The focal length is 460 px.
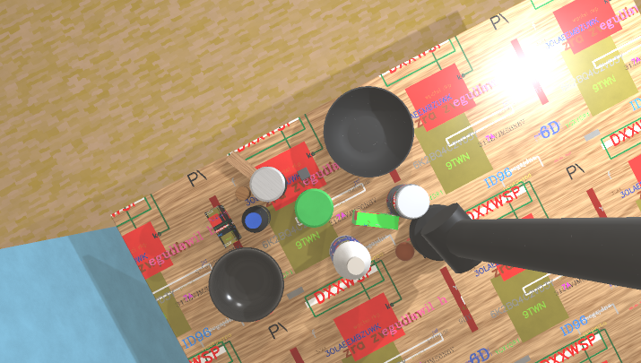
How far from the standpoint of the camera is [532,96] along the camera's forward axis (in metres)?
0.997

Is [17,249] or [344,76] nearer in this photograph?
[17,249]

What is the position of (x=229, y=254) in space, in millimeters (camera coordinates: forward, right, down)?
(930, -186, 150)

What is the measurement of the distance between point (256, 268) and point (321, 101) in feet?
3.041

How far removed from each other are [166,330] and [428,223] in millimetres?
788

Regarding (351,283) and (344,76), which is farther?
(344,76)

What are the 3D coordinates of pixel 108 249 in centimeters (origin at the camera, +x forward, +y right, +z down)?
(115.8, -53.6, 17.3)

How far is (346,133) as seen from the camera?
97.5cm

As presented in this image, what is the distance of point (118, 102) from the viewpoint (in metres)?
1.710

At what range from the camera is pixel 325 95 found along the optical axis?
5.713 ft

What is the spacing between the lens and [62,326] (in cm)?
83.0

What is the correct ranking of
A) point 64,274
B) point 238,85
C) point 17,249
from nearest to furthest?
point 17,249, point 64,274, point 238,85

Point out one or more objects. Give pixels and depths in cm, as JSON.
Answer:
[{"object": "bowl", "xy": [246, 284], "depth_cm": 96.1}, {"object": "can", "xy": [314, 208], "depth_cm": 86.4}, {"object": "bottle", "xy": [350, 257], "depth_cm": 80.6}]

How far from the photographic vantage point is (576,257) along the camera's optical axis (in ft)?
1.551

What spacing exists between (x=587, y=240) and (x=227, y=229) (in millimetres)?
631

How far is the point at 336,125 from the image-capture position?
37.90 inches

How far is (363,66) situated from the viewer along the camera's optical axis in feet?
5.738

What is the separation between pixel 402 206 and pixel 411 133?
0.159 meters
